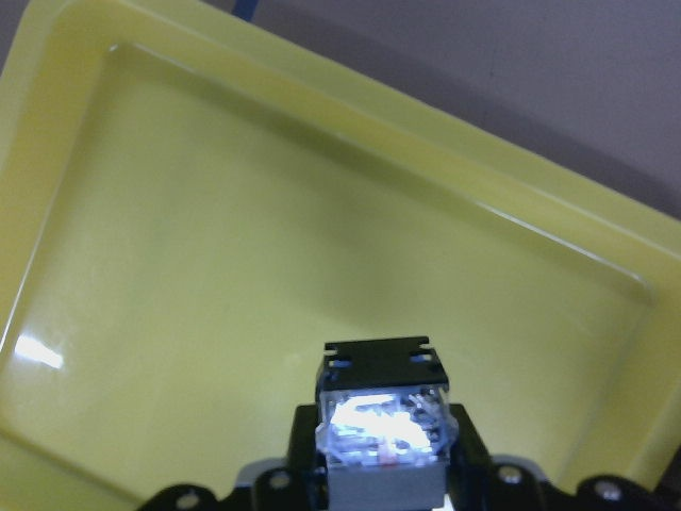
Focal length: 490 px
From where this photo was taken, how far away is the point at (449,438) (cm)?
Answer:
13.0 centimetres
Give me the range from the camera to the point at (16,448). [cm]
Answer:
25.8 centimetres
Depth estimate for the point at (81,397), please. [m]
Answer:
0.253 metres
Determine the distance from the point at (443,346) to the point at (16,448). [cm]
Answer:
22.8 centimetres
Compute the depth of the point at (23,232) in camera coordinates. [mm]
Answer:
240 millimetres
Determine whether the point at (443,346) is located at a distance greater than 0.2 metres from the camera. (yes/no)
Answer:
Yes
